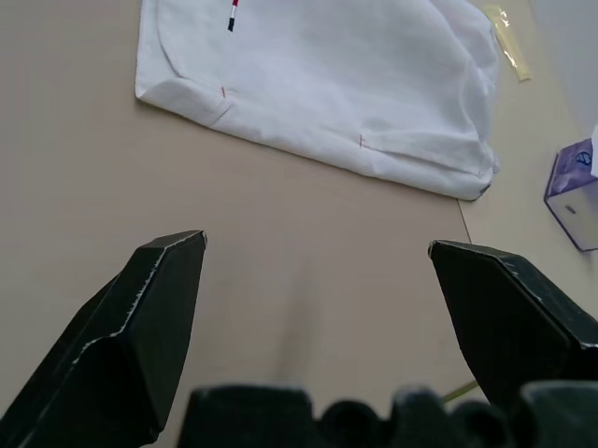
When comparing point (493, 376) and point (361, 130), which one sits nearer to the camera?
point (493, 376)

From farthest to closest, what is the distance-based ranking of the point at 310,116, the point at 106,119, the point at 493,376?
the point at 310,116 > the point at 106,119 > the point at 493,376

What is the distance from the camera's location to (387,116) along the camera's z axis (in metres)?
0.298

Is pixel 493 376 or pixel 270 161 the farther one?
pixel 270 161

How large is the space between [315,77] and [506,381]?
245 millimetres

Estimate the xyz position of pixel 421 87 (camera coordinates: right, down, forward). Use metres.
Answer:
(0.109, -0.117, 0.316)

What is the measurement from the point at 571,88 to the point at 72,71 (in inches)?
27.54

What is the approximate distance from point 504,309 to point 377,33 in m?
0.295

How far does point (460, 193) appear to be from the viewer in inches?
13.34

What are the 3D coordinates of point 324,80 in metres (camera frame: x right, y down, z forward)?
(0.022, -0.106, 0.275)

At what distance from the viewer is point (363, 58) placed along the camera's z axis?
0.300 m

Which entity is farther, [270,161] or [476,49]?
[476,49]

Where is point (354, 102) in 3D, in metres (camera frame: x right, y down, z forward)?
(0.046, -0.094, 0.286)

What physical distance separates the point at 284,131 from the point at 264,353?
0.138 meters

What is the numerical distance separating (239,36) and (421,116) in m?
0.164

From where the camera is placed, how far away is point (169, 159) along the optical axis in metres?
0.198

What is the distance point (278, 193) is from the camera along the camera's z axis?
0.760 feet

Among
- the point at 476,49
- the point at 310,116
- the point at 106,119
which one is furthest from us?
the point at 476,49

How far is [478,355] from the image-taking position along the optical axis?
78 millimetres

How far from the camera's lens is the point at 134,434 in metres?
0.063

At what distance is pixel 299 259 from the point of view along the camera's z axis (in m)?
0.225

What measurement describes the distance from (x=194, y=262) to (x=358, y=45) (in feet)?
0.881

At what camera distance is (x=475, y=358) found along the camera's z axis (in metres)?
0.080
